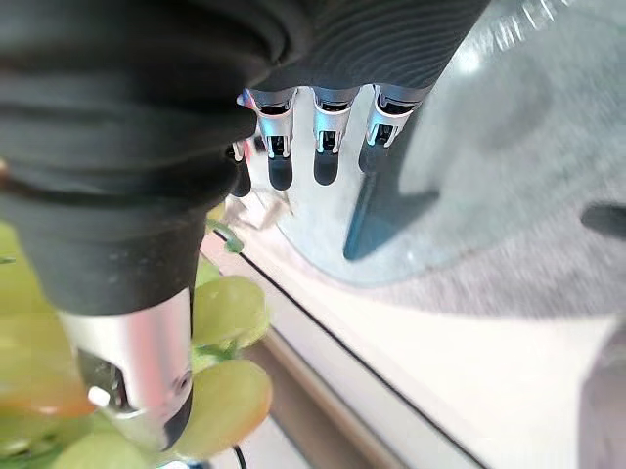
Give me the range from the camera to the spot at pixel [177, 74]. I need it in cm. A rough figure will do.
approximately 4 cm
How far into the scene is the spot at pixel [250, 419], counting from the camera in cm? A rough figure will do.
approximately 10 cm
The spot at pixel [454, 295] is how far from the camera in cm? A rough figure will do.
approximately 101 cm
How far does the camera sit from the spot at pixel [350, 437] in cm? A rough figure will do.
approximately 134 cm
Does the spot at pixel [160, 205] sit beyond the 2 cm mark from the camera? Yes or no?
yes
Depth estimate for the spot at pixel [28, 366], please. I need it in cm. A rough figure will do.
approximately 9 cm
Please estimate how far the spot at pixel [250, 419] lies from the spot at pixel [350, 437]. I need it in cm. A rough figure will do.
approximately 147 cm
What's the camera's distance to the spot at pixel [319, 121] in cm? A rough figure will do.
approximately 16 cm
